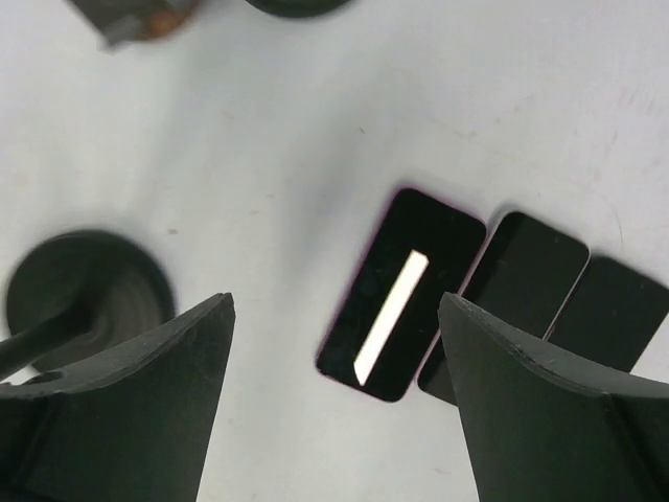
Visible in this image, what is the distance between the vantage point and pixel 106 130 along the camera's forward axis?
26.7 cm

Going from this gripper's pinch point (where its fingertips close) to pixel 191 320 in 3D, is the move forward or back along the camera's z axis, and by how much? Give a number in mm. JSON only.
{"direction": "back", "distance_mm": 37}

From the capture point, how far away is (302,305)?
29.2 cm

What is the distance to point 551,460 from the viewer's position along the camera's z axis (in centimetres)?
7.2

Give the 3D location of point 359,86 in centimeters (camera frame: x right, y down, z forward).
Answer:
(1.3, -11.1, 27.0)

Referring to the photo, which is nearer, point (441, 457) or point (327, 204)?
point (327, 204)

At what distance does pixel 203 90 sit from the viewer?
266 millimetres

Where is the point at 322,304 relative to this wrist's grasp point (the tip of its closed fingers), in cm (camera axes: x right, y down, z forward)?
(-1.1, 2.0, 14.2)

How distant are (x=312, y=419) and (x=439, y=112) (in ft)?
0.784

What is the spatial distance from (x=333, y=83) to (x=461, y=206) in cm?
12.0

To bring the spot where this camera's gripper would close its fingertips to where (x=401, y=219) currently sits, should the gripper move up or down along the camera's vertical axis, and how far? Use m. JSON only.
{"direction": "up", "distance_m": 0.041}

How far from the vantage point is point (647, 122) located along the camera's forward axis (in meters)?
0.282

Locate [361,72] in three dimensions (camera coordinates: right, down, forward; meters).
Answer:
(0.014, -0.119, 0.269)

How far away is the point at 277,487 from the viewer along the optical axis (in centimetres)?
31.4

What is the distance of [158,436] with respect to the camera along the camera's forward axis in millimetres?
87

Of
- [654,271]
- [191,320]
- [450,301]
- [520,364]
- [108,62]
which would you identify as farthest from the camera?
[654,271]

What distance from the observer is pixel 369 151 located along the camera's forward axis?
0.277 meters

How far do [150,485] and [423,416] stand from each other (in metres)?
0.258

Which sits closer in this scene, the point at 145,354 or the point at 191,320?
the point at 145,354

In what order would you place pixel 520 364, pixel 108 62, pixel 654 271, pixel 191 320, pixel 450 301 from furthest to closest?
pixel 654 271 > pixel 108 62 > pixel 450 301 > pixel 191 320 > pixel 520 364

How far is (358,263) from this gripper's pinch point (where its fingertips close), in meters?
0.140

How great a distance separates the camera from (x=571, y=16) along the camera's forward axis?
0.269m

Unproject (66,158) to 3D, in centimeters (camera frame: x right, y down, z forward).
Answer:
(-18.1, -6.3, 26.9)

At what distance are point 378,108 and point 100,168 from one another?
19.0 centimetres

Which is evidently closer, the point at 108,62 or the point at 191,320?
the point at 191,320

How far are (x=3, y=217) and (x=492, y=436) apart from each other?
1.063ft

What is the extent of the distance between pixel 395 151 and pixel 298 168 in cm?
6.7
